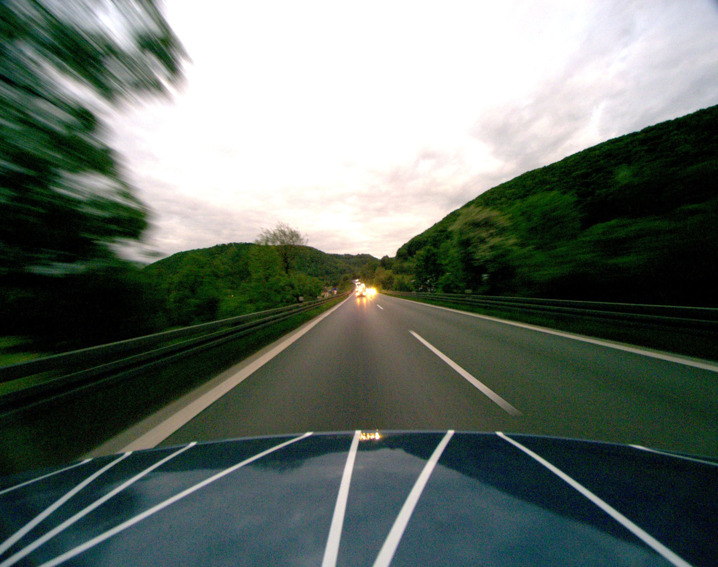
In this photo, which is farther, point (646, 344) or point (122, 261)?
point (122, 261)

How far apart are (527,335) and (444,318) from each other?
5339 millimetres

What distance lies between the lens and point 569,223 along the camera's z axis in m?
25.1

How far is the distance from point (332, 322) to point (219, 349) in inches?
316

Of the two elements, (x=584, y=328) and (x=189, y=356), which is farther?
(x=584, y=328)

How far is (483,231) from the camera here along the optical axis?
902 inches

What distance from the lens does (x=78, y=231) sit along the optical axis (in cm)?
865

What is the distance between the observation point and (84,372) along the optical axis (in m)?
3.63

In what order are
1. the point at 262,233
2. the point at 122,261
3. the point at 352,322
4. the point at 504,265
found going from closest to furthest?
the point at 122,261, the point at 352,322, the point at 504,265, the point at 262,233

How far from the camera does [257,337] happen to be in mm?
8146

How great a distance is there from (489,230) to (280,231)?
103 feet

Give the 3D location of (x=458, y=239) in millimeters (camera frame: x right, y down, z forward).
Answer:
(8474, -3749, 23494)

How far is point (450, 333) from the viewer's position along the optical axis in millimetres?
9553

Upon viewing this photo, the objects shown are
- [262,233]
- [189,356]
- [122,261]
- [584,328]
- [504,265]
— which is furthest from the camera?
[262,233]

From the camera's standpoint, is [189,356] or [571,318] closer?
[189,356]

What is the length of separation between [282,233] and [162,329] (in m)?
35.0

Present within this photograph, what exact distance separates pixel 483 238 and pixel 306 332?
1787 cm

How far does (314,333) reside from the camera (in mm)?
10962

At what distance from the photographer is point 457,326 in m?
11.0

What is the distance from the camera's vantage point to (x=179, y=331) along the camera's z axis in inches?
510

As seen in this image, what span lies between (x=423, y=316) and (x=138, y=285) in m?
13.3

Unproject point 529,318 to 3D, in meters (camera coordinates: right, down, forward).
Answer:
(6.79, 1.43, 10.91)

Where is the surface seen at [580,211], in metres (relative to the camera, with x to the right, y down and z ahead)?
(20.79, -6.74, 26.08)
